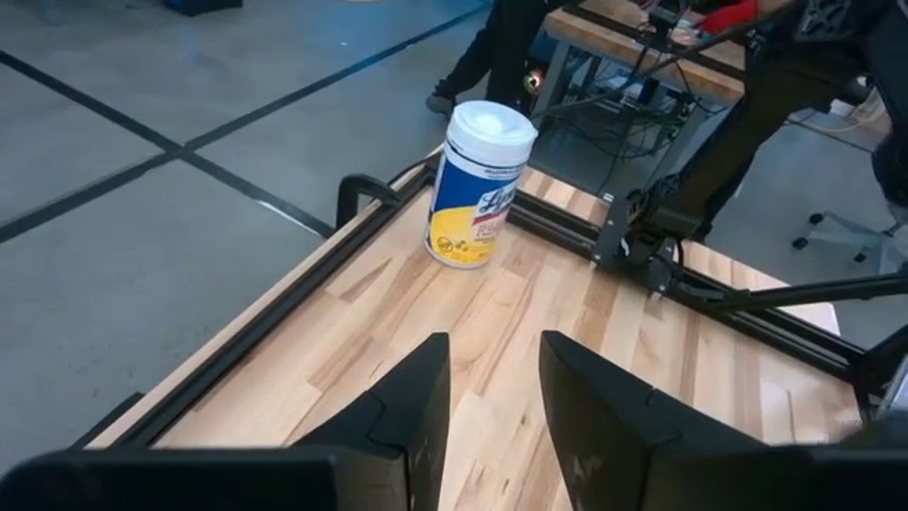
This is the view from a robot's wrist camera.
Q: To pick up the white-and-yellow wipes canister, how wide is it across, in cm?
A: 10.3 cm
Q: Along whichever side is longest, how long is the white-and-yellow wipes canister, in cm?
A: 23.2 cm
